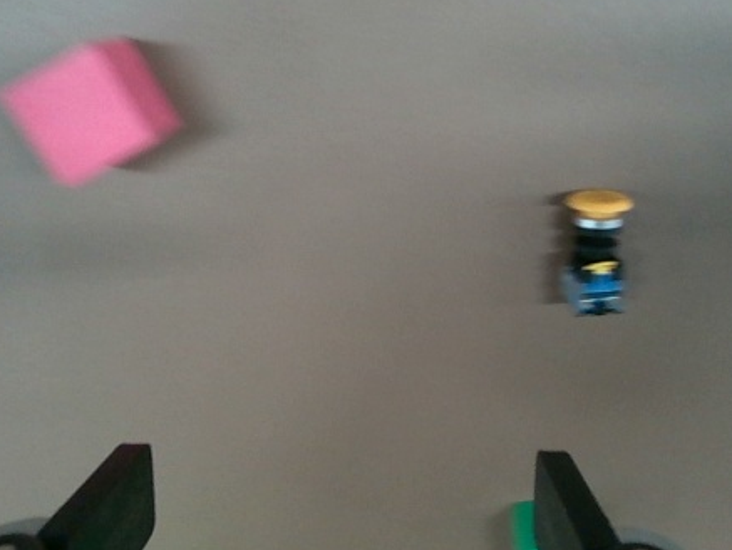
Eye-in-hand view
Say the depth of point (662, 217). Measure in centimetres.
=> 44 centimetres
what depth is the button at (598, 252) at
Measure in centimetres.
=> 42 centimetres
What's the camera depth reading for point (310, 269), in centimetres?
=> 45 centimetres
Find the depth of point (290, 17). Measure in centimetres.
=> 39 centimetres
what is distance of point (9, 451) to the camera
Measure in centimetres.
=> 50 centimetres
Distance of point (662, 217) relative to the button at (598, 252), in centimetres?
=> 6 centimetres
